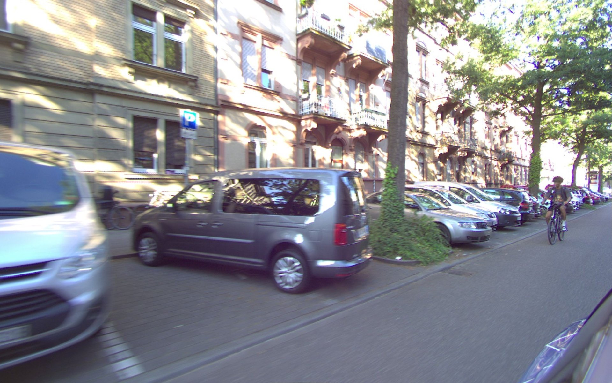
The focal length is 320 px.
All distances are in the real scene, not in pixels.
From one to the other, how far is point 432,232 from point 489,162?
1198 inches

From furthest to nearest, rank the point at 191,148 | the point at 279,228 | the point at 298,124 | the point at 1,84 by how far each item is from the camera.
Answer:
the point at 298,124
the point at 191,148
the point at 1,84
the point at 279,228

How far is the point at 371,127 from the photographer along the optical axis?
680 inches

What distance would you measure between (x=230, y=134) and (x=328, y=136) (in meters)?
5.62

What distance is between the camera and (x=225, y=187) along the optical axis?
5344mm

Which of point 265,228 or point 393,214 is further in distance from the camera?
point 393,214

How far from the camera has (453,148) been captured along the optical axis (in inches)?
1006

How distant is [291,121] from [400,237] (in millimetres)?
8998

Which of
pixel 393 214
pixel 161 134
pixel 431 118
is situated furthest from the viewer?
pixel 431 118

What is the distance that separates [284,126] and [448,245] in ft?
28.0

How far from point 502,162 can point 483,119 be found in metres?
7.39

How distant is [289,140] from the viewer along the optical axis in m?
14.4

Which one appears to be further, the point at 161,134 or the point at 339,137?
the point at 339,137

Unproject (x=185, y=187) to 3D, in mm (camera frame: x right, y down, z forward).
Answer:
(-2091, -13, 5714)

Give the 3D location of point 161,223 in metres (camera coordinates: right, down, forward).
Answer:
(-2.56, 0.62, 5.76)

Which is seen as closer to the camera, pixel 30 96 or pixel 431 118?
pixel 30 96

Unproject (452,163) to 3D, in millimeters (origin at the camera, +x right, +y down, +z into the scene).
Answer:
(12899, -2008, 27164)

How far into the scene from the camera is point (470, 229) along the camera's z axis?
26.0 feet

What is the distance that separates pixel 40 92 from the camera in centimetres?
862

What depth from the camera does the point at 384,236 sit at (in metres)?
7.02

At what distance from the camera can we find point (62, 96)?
8.95 meters

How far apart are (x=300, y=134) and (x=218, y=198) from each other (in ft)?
33.3

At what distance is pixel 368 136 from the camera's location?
18777 mm
